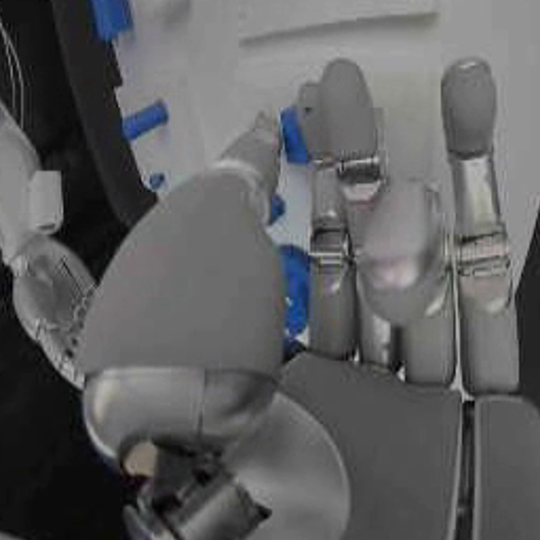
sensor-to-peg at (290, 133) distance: 12 cm.
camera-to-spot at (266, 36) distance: 13 cm.
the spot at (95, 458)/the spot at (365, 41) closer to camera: The spot at (365, 41).
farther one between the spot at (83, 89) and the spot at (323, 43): The spot at (83, 89).
